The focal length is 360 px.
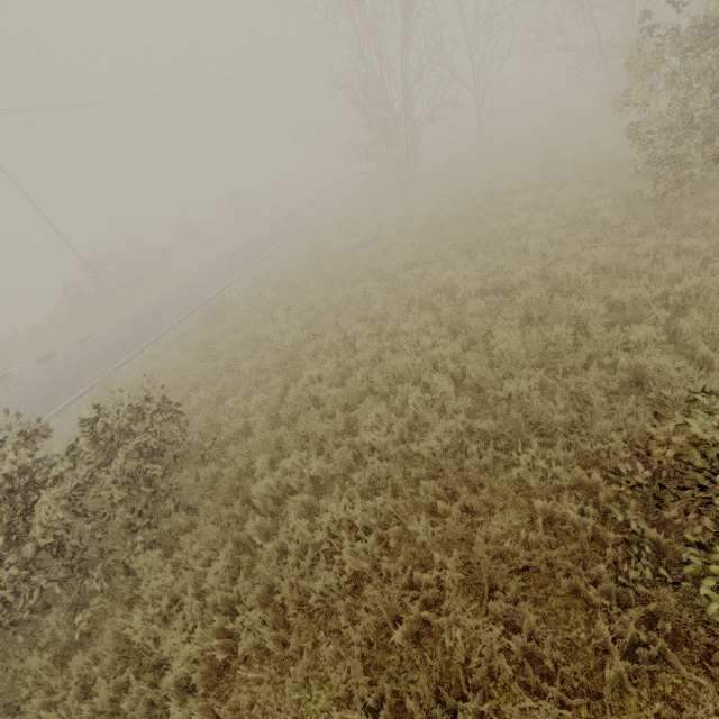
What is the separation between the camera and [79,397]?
13.2m

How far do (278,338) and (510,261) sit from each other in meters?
6.49

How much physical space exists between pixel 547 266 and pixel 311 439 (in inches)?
257

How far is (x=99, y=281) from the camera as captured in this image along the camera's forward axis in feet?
81.8

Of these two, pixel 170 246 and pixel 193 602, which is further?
pixel 170 246

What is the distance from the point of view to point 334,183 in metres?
31.1

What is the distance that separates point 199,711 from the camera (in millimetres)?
3877

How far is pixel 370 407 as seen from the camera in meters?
6.72

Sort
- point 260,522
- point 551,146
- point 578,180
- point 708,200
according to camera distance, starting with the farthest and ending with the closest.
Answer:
point 551,146, point 578,180, point 708,200, point 260,522

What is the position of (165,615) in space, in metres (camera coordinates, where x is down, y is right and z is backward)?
(3.72, -2.82, -5.23)

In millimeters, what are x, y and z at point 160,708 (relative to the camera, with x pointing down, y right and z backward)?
(4101, -2344, -4227)

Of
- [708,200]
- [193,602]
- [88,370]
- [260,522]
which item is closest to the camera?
[193,602]

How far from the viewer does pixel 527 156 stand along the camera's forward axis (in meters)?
15.4

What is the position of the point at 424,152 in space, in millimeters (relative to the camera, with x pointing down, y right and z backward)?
(-15009, 4677, -26031)

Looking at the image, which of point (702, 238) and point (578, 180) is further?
point (578, 180)

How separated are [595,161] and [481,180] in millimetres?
4565

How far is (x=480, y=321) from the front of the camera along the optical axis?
7.23 m

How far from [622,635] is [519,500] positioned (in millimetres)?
1634

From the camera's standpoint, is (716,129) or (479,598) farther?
(716,129)

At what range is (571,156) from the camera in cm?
1349

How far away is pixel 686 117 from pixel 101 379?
17.3 meters

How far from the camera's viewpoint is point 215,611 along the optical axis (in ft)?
15.9
